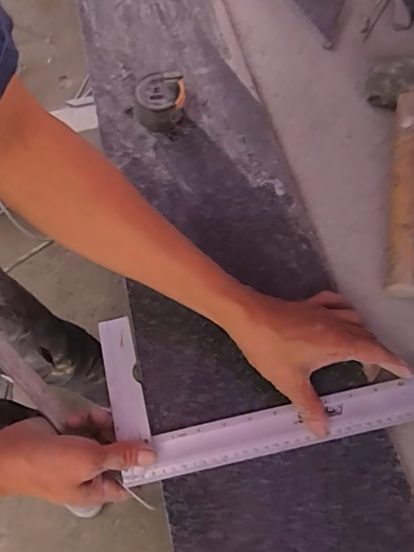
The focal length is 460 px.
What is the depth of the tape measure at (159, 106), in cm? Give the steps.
Opposite edges: (164, 72), (164, 133)
Physical span ≈ 8.1 cm
Span in pixels = 133 - 72 = 61 px
Depth = focal length · physical span / span in pixels = 460 · 8.1 / 61 = 61.1 cm
